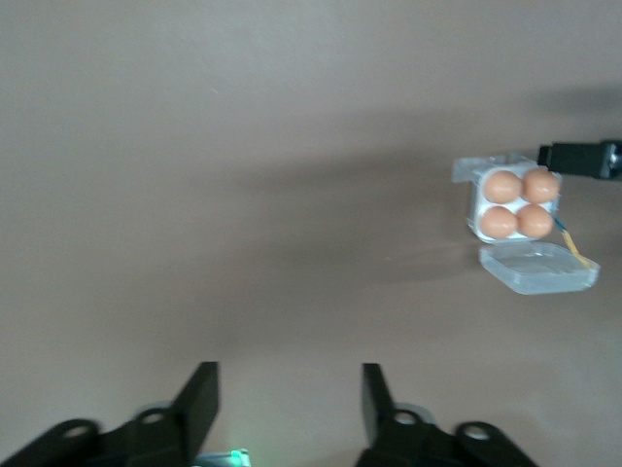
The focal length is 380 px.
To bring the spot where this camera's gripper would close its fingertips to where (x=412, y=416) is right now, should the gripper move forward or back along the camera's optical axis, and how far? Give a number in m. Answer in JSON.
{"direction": "back", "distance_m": 0.053}

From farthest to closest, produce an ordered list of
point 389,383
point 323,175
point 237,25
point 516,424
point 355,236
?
point 516,424 > point 389,383 > point 355,236 > point 323,175 > point 237,25

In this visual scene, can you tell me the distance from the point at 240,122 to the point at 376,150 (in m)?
0.170

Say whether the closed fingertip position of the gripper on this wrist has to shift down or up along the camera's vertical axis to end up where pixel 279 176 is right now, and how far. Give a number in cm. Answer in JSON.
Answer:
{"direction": "up", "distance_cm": 13.9}

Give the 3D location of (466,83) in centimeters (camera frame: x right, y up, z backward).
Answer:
(18.2, 18.5, -44.7)

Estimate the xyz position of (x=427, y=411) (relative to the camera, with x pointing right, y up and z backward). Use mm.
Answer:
(191, -292, -631)

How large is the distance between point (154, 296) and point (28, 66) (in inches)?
12.12

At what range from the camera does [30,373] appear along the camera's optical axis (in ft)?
1.843

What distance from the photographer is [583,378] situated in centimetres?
62.6

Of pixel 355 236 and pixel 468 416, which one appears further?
pixel 468 416

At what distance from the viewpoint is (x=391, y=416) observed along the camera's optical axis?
11.5cm

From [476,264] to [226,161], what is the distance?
372mm

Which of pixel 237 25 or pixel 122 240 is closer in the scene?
pixel 237 25

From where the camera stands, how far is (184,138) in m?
0.453

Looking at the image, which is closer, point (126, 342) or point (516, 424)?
point (126, 342)

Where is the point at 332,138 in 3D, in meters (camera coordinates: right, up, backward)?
(0.023, 0.122, -0.462)

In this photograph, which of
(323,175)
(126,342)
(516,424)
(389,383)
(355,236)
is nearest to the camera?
(323,175)

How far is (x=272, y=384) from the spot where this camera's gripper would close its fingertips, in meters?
0.466

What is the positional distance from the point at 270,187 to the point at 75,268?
0.289 meters

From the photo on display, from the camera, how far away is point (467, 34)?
0.428 meters

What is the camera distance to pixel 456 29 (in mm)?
426

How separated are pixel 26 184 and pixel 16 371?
297 millimetres

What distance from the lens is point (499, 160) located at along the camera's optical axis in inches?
19.00

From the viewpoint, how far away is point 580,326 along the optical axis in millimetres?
585

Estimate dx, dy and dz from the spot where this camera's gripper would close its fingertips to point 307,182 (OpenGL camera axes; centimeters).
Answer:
(0.2, 13.3, -31.6)

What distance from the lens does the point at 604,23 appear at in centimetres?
43.3

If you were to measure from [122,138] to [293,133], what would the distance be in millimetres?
205
